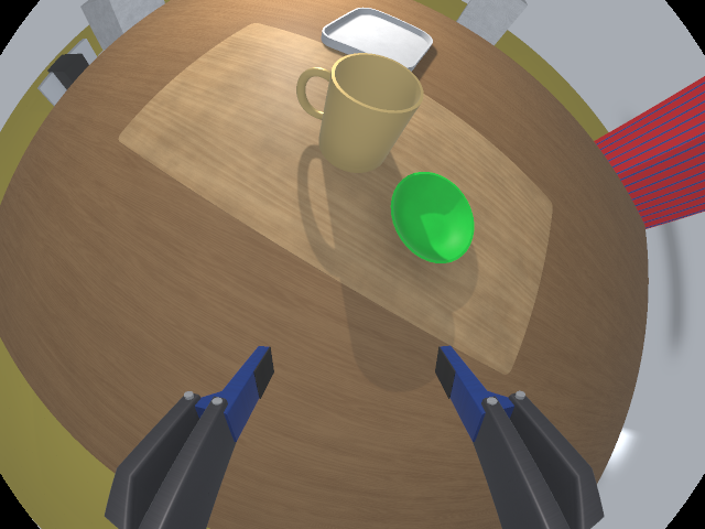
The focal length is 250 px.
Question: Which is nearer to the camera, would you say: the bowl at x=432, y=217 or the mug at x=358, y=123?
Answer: The mug

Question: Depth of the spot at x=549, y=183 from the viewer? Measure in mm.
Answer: 365 mm

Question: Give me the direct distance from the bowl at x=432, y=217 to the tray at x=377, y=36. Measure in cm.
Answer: 36 cm

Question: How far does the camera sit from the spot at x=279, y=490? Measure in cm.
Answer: 20 cm

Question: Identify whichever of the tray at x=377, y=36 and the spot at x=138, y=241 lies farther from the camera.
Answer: The tray at x=377, y=36

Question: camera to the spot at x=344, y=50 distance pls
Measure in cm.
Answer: 31 cm

